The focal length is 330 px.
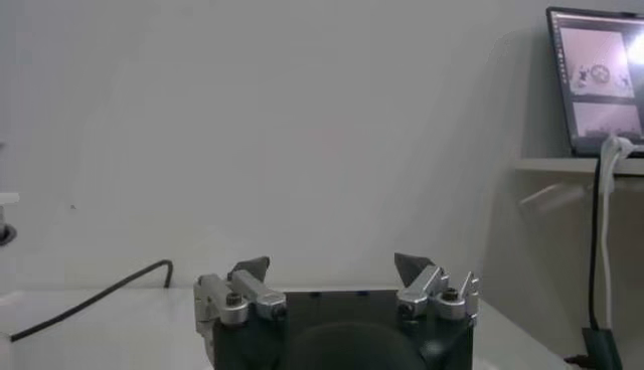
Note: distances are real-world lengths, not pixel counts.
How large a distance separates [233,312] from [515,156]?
23.56 inches

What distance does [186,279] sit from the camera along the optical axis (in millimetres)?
535

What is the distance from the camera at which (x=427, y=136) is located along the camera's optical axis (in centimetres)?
56.6

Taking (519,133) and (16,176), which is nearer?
(16,176)

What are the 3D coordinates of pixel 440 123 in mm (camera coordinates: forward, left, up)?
(567, -198, 116)

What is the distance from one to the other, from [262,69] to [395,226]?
1.114ft

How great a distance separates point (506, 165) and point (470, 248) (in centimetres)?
16.2

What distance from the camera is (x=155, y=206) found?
0.52 metres

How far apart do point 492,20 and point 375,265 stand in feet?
1.53

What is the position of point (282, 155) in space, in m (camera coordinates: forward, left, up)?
(0.538, 0.068, 0.058)

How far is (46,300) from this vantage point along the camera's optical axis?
1.547 feet

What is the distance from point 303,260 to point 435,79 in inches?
14.87

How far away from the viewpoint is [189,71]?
509 millimetres

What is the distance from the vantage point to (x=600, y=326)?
1.211ft

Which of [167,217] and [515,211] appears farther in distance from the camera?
[515,211]

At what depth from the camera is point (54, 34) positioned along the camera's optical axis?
48.1 cm

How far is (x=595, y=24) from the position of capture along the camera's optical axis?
53.7 cm

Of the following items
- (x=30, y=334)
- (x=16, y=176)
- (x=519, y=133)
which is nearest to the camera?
(x=30, y=334)

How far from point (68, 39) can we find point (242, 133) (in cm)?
28.2

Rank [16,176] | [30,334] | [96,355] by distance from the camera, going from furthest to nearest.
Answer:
[16,176] → [30,334] → [96,355]

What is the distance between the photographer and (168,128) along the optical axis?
51.3cm

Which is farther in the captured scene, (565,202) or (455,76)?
(455,76)

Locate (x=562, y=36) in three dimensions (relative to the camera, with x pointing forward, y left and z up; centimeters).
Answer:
(52.9, -38.5, 24.9)
